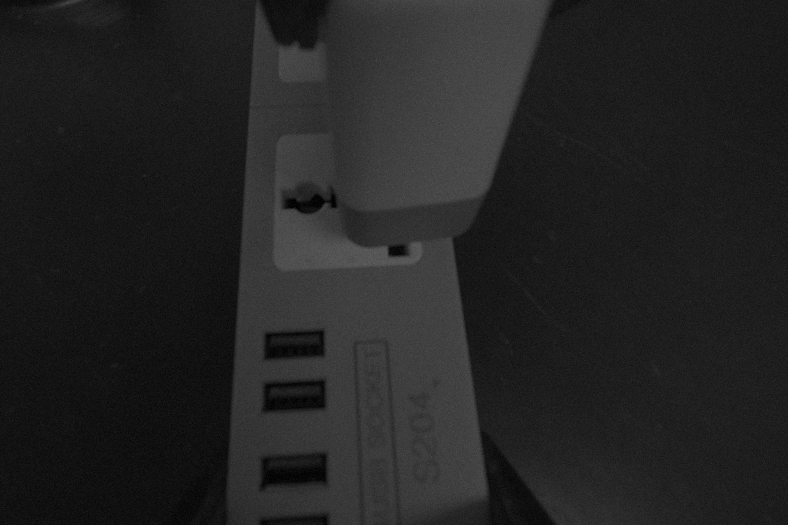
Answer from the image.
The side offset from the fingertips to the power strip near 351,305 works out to 0.1 inches left.
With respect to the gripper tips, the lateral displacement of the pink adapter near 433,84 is 0.4 inches right.
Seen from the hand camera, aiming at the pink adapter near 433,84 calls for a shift up.
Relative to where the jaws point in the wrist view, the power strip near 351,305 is 1.6 inches up.
